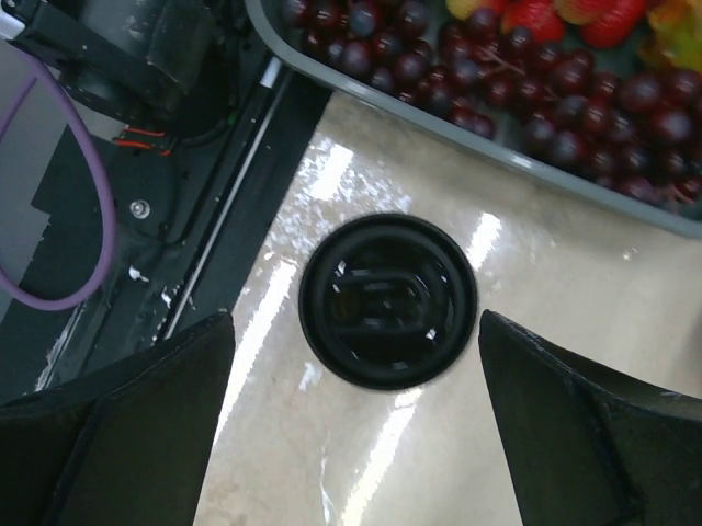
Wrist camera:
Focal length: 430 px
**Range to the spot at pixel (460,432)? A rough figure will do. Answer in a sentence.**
The camera is 30cm from the spot at pixel (460,432).

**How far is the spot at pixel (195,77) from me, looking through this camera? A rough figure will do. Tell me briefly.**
About 22cm from the camera.

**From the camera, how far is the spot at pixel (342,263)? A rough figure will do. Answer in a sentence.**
The depth is 20cm.

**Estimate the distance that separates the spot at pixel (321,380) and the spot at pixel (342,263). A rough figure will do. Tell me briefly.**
Roughly 13cm in a straight line.

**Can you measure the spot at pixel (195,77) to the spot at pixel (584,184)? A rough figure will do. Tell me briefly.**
roughly 21cm

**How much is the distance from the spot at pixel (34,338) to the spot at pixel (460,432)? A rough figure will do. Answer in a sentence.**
It comes to 31cm.

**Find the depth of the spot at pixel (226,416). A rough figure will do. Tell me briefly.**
About 31cm from the camera.

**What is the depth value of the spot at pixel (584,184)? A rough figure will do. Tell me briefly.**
About 24cm from the camera.

